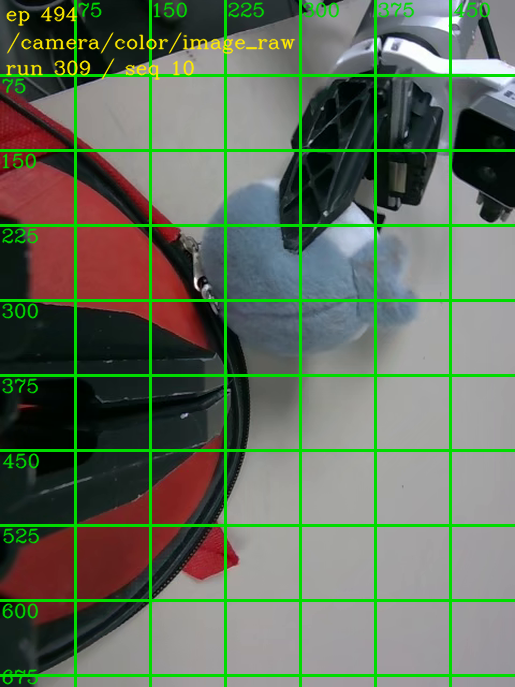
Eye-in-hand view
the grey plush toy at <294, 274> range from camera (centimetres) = 15.7
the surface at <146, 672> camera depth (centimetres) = 17.1
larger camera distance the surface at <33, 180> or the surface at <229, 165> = surface at <229, 165>
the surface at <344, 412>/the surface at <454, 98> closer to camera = surface at <454, 98>
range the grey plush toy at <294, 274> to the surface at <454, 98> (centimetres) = 11.8
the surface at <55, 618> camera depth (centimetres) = 13.3
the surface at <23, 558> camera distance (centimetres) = 12.2
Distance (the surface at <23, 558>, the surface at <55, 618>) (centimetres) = 2.7
